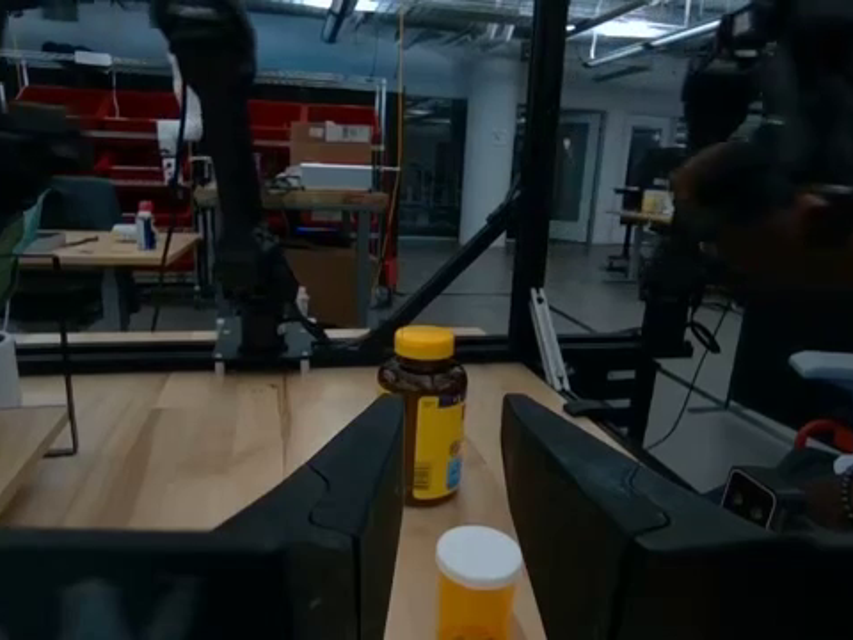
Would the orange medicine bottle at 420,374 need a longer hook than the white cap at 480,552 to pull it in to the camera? yes
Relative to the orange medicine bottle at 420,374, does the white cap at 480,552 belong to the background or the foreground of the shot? the foreground
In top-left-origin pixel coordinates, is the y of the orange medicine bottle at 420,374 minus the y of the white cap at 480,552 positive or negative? negative
